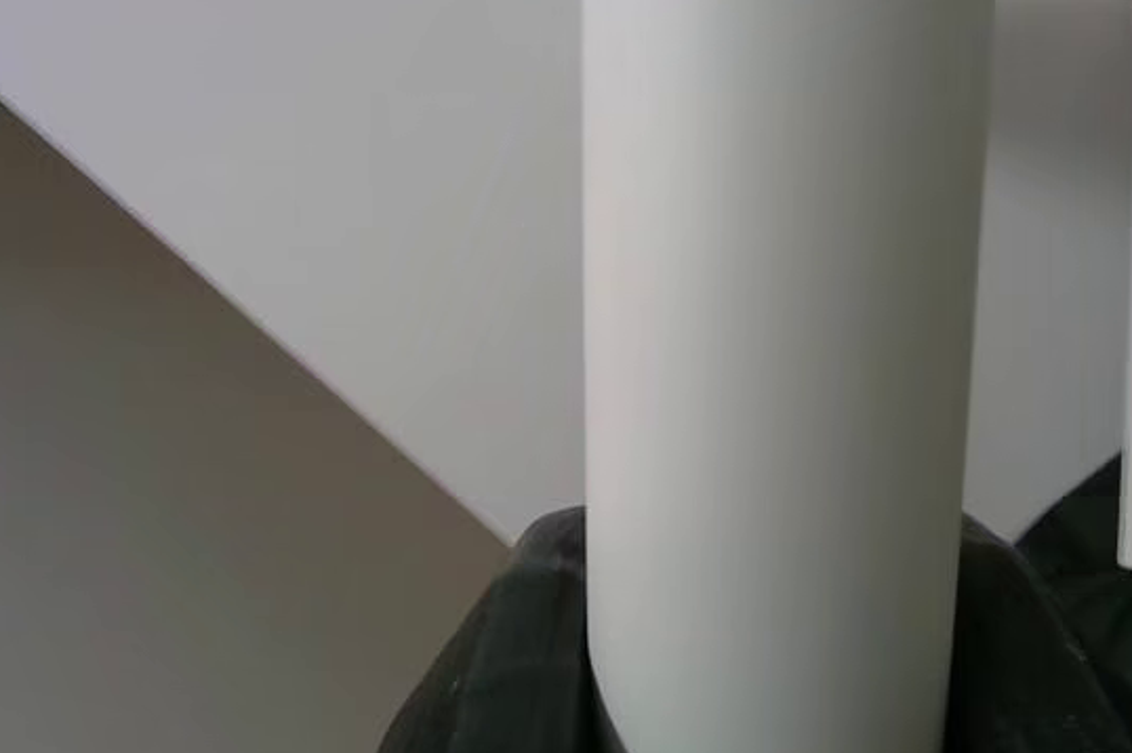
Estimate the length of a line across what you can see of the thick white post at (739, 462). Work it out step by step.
Real size ≈ 2.7 cm
Opposite edges: (588, 462), (960, 462)
Size in the image = 960 - 588 = 372 px
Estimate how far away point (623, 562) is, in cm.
6.3
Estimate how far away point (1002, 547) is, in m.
0.075
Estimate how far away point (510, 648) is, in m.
0.063
